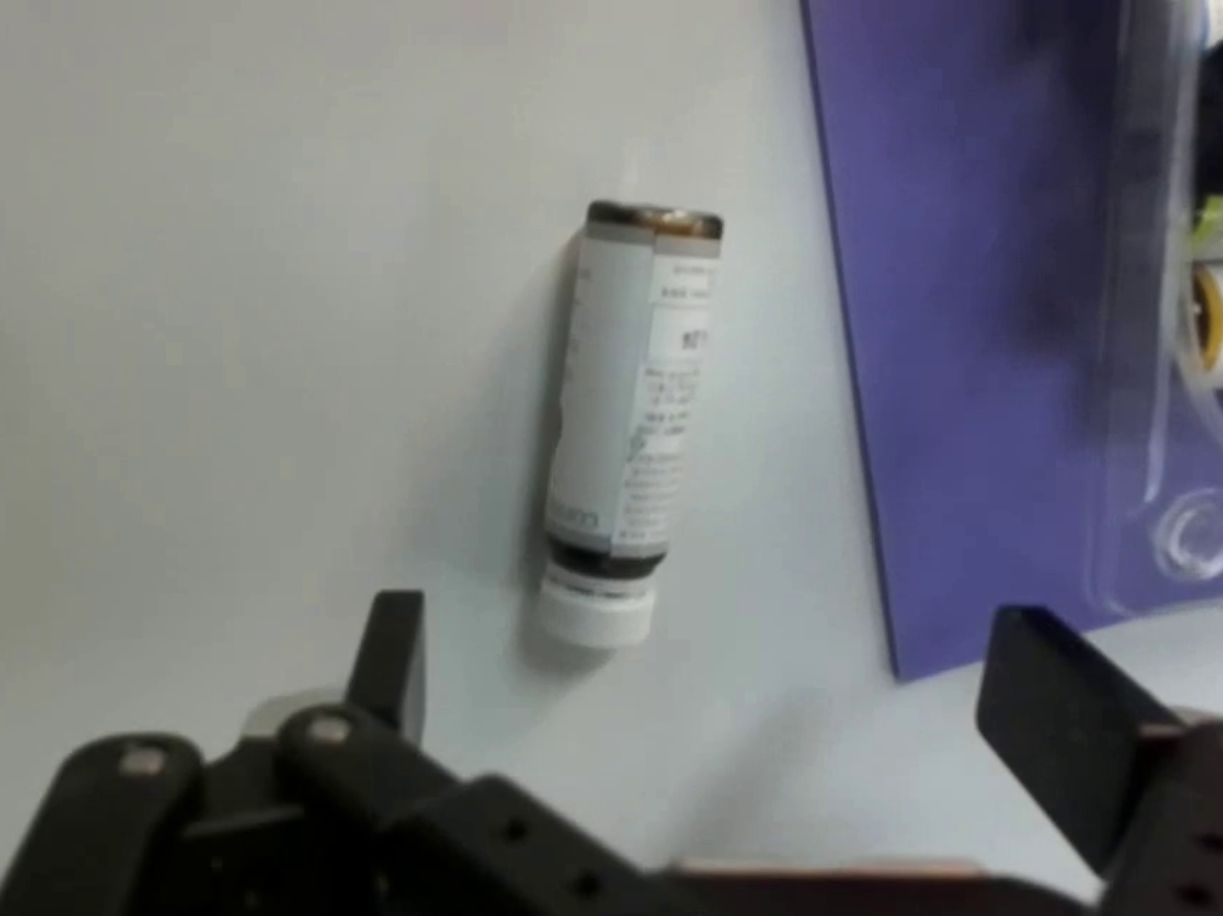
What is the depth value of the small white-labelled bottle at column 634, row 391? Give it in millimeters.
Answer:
176 millimeters.
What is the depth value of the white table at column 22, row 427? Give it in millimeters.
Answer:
188 millimeters.
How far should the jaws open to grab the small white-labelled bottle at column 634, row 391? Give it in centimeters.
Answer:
Looks like 2.2 centimeters.
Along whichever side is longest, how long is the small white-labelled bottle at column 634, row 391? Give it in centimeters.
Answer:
It's 7.9 centimeters long.
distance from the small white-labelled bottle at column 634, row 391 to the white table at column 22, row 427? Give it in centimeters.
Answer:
That's roughly 10.9 centimeters.
